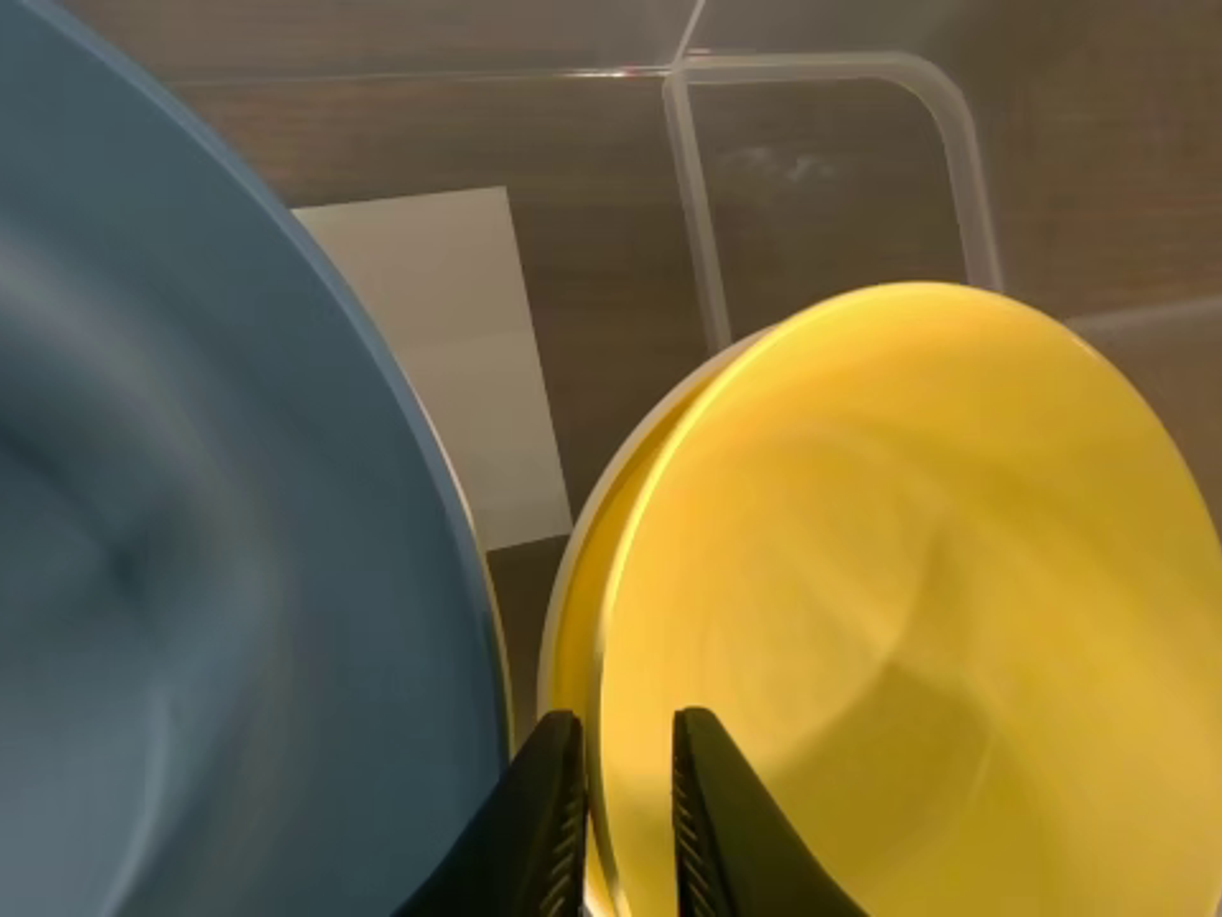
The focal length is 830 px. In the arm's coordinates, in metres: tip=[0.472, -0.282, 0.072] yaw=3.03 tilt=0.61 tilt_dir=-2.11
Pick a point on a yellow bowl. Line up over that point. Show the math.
Yellow bowl: pixel (897, 569)
Where the gripper would land: (528, 662)
Gap right in the image ≈ 0.065 m
Gap up in the image ≈ 0.019 m
Image right, in the arm's axes = (cos(yaw), sin(yaw)) = (cos(3.03), sin(3.03)) = (-0.994, 0.111)
Image up, in the arm's axes = (-sin(yaw), cos(yaw)) = (-0.111, -0.994)
Move = gap right * image right + gap up * image up = 0.065 * (-0.994, 0.111) + 0.019 * (-0.111, -0.994) = (-0.067, -0.012) m
Target = tip + move = (0.472, -0.282) + (-0.067, -0.012) = (0.405, -0.294) m
Length of the move = sqrt((-0.067)^2 + (-0.012)^2) = 0.068 m
Lined up already (within 0.02 m)? 0.068 >= 0.02, so no
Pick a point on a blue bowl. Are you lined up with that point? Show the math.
Blue bowl: pixel (166, 714)
Where the gripper would land: (528, 662)
Gap right in the image ≈ -0.060 m
Gap up in the image ≈ -0.004 m
Image right, in the arm's axes = (cos(yaw), sin(yaw)) = (cos(3.03), sin(3.03)) = (-0.994, 0.111)
Image up, in the arm's axes = (-sin(yaw), cos(yaw)) = (-0.111, -0.994)
Move = gap right * image right + gap up * image up = -0.060 * (-0.994, 0.111) + (-0.004) * (-0.111, -0.994) = (0.060, -0.003) m
Target = tip + move = (0.472, -0.282) + (0.060, -0.003) = (0.532, -0.285) m
Length of the move = sqrt(0.060^2 + (-0.003)^2) = 0.060 m
Lined up (within 0.02 m)? 0.060 >= 0.02, so no
